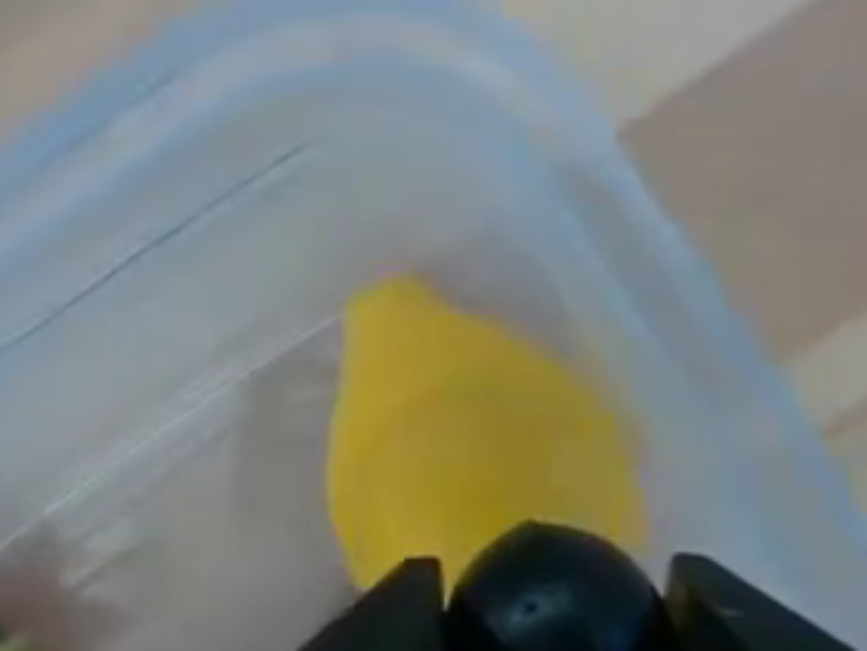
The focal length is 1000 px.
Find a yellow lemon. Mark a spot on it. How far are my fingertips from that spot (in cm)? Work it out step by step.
Where the fingertips would meet: at (554, 610), depth: about 11.0 cm
Yellow lemon: at (476, 436), depth: about 15.3 cm
Ahead = object depth - fingertip depth = 15.3 - 11.0 = 4.3 cm
Right of the fingertips: about -0.8 cm
Down from the fingertips: about -1.9 cm
Distance = sqrt(ahead^2 + right^2 + down^2) = sqrt(4.3^2 + (-0.8)^2 + (-1.9)^2) = 4.8 cm
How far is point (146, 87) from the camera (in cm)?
16.2
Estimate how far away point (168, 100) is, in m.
0.162
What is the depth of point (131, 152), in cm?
16.3
